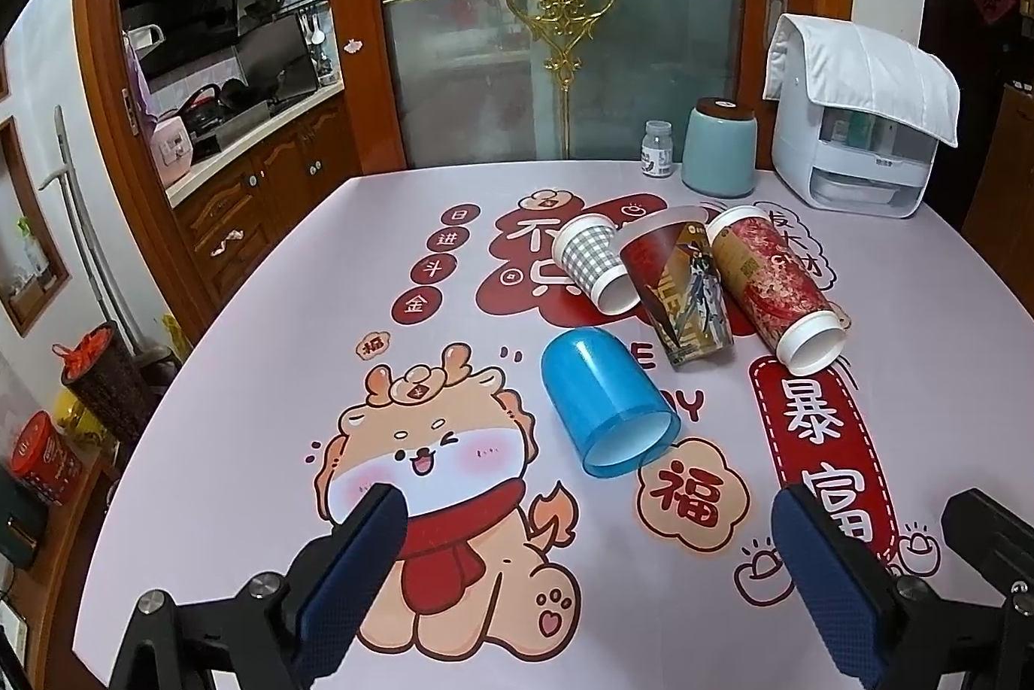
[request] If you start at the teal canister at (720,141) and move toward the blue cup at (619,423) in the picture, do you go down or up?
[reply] down
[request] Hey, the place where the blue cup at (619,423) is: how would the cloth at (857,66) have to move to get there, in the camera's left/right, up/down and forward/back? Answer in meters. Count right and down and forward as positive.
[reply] -0.347, 0.438, -0.157
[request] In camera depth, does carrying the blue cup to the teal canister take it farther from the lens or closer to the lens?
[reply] farther
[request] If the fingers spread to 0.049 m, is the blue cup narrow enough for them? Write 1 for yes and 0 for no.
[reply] 0
